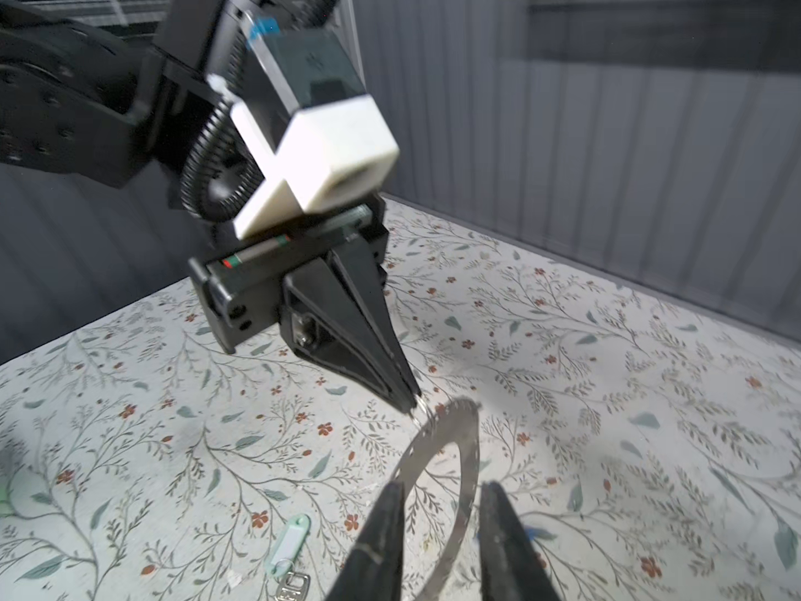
* **TCP lateral offset to the silver key:** Left 12.0 centimeters
* **TCP to the silver key along tool axis:** 10.5 centimeters
* **Aim at the silver key image vertical direction:** Down
